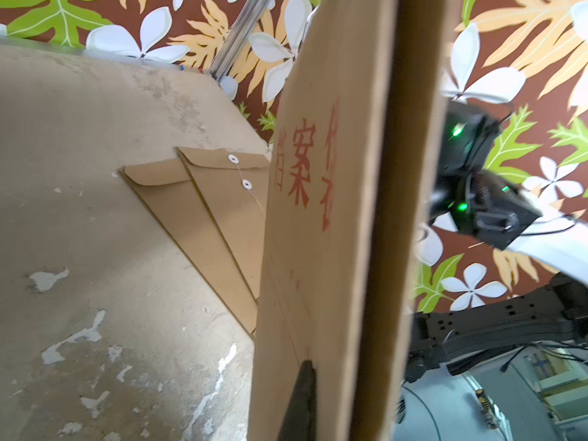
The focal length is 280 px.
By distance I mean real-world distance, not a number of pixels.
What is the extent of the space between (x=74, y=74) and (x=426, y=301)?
89.1 centimetres

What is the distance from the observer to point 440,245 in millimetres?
697

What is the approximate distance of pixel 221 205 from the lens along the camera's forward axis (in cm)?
52.6

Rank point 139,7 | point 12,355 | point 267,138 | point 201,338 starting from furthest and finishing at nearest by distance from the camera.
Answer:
point 267,138
point 139,7
point 201,338
point 12,355

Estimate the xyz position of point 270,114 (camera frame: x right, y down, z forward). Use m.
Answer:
(-0.065, -0.290, 0.828)

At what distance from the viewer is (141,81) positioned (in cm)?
58.5

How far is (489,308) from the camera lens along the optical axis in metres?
0.431

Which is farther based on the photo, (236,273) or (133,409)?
(236,273)

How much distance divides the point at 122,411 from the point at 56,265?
0.159 metres

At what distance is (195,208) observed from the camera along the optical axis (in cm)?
48.6

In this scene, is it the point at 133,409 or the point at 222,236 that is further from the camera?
the point at 222,236

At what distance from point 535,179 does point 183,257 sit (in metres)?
0.711

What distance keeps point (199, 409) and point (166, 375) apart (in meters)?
0.052

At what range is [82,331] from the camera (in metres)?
0.309

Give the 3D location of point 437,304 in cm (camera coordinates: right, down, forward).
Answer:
(40.3, 22.0, 75.3)

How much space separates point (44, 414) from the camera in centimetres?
26.2

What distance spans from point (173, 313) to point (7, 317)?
14.4 cm

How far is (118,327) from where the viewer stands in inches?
12.98

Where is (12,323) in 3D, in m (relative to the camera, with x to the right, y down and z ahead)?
(-0.253, 0.088, 0.282)

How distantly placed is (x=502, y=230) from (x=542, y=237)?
0.185ft

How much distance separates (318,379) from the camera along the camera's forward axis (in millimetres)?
74

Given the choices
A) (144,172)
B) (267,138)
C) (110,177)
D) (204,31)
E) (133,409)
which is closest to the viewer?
(133,409)

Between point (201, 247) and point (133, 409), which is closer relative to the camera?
point (133, 409)
